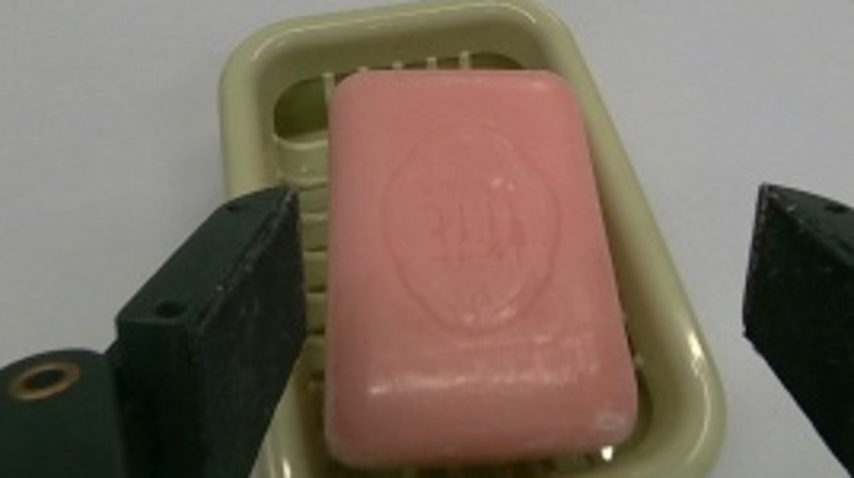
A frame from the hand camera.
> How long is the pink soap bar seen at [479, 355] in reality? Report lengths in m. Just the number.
0.074
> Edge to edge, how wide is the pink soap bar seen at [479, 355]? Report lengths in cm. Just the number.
5.0
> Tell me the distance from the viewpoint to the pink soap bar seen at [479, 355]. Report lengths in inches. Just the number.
4.5
